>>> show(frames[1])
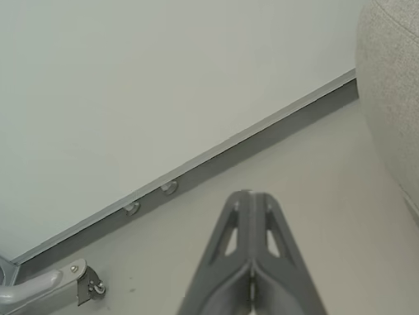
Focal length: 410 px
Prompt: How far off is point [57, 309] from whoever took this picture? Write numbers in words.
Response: Eighty-five centimetres

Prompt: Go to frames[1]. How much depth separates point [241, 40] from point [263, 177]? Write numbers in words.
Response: Eleven centimetres

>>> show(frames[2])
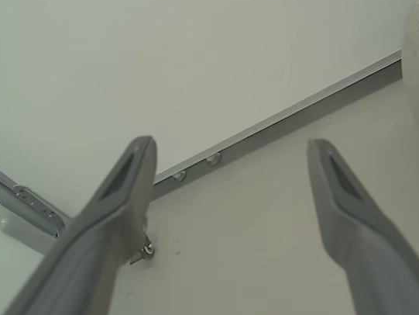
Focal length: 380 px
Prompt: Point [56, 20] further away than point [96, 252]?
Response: Yes

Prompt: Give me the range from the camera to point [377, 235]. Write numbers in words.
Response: Eight centimetres

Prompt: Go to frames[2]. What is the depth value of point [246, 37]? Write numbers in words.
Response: Sixty-six centimetres

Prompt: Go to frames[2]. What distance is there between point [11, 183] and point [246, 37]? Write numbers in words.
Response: Sixty-three centimetres

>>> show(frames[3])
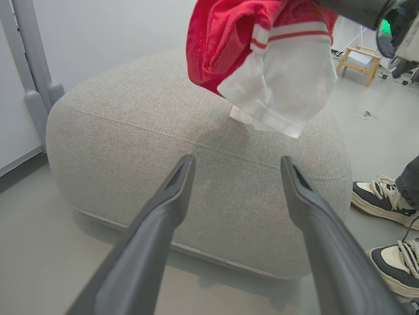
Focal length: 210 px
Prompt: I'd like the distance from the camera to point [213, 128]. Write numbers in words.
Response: Thirty-three centimetres

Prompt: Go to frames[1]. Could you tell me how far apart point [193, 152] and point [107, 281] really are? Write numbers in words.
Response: Thirty-one centimetres

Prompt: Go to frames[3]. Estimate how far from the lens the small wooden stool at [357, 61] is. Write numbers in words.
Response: Two hundred sixty-five centimetres

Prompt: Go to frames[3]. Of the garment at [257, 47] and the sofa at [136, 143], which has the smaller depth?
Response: The garment

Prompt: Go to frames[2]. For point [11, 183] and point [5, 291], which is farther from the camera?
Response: Point [11, 183]

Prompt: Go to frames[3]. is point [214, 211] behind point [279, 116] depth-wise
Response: Yes

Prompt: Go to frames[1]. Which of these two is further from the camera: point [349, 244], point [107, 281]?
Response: Point [107, 281]

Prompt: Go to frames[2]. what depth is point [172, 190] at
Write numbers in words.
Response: Ninety-five centimetres

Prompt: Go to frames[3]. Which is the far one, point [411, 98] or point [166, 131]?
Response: Point [411, 98]

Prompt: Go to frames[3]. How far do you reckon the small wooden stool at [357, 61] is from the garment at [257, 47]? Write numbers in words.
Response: Three hundred forty-four centimetres

